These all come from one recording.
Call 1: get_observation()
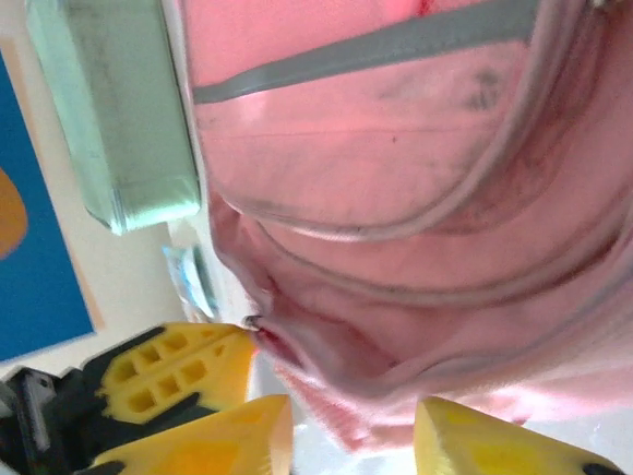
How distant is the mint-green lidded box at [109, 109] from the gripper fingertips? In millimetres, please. roughly 414 millimetres
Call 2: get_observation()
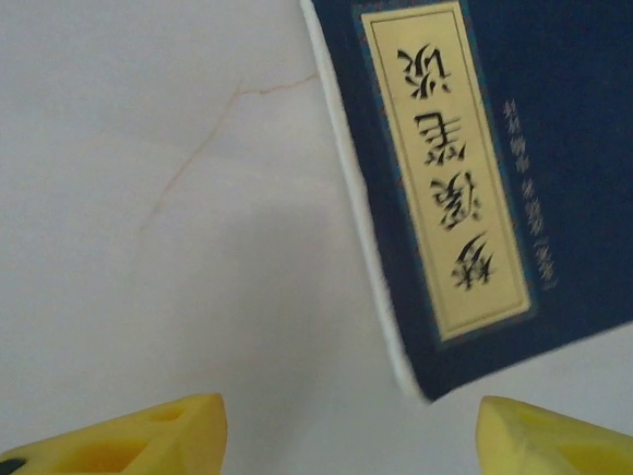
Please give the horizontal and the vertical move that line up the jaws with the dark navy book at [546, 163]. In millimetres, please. 60 millimetres right, 41 millimetres up
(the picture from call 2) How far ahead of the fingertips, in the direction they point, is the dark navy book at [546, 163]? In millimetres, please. roughly 64 millimetres
